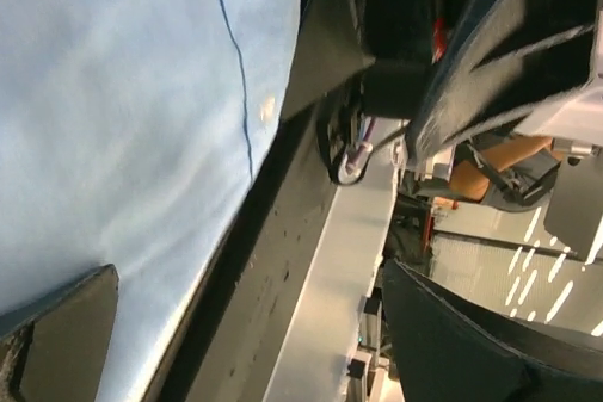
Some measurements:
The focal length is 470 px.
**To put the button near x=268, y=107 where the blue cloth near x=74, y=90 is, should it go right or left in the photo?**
left

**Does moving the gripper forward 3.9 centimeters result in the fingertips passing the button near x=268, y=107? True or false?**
false

